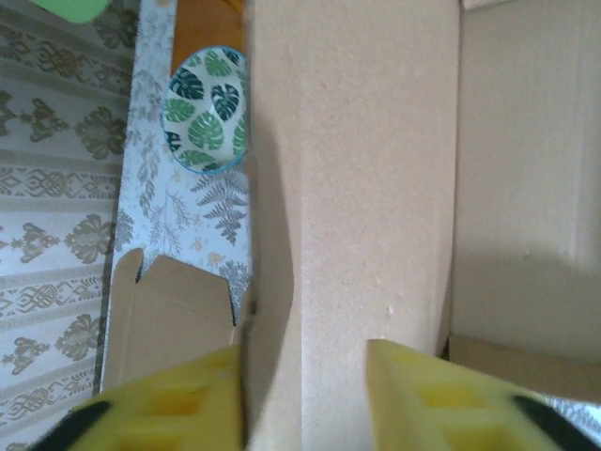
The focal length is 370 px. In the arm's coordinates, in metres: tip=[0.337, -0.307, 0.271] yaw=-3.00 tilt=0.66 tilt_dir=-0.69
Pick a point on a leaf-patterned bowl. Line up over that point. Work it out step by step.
Leaf-patterned bowl: at (203, 116)
Going straight down, the gripper lands at: (413, 288)
Gap right in the image ≈ -0.243 m
Gap up in the image ≈ 0.163 m
Image right, in the arm's axes = (cos(yaw), sin(yaw)) = (cos(-3.00), sin(-3.00)) = (-0.990, -0.141)
Image up, in the arm's axes = (-sin(yaw), cos(yaw)) = (0.141, -0.990)
Move = gap right × image right + gap up × image up = -0.243 × (-0.990, -0.141) + 0.163 × (0.141, -0.990) = (0.264, -0.127) m
New position = tip + move = (0.337, -0.307) + (0.264, -0.127) = (0.601, -0.434) m
Distance to move = √(0.264² + (-0.127)²) = 0.293 m
Already lined up (within 0.02 m)? 0.293 ≥ 0.02, so no
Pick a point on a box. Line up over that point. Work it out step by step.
Box: at (416, 244)
Going straight down, the gripper lands at: (413, 288)
Gap right in the image ≈ 0.000 m
Gap up in the image ≈ 0.024 m
Image right, in the arm's axes = (cos(yaw), sin(yaw)) = (cos(-3.00), sin(-3.00)) = (-0.990, -0.141)
Image up, in the arm's axes = (-sin(yaw), cos(yaw)) = (0.141, -0.990)
Move = gap right × image right + gap up × image up = 0.000 × (-0.990, -0.141) + 0.024 × (0.141, -0.990) = (0.003, -0.024) m
New position = tip + move = (0.337, -0.307) + (0.003, -0.024) = (0.340, -0.331) m
Distance to move = √(0.003² + (-0.024)²) = 0.024 m
Already lined up (within 0.02 m)? 0.024 ≥ 0.02, so no
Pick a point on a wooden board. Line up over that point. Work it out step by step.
Wooden board: at (205, 23)
Going straight down, the gripper lands at: (413, 288)
Gap right in the image ≈ -0.235 m
Gap up in the image ≈ 0.265 m
Image right, in the arm's axes = (cos(yaw), sin(yaw)) = (cos(-3.00), sin(-3.00)) = (-0.990, -0.141)
Image up, in the arm's axes = (-sin(yaw), cos(yaw)) = (0.141, -0.990)
Move = gap right × image right + gap up × image up = -0.235 × (-0.990, -0.141) + 0.265 × (0.141, -0.990) = (0.270, -0.229) m
New position = tip + move = (0.337, -0.307) + (0.270, -0.229) = (0.607, -0.536) m
Distance to move = √(0.270² + (-0.229)²) = 0.354 m
Already lined up (within 0.02 m)? 0.354 ≥ 0.02, so no
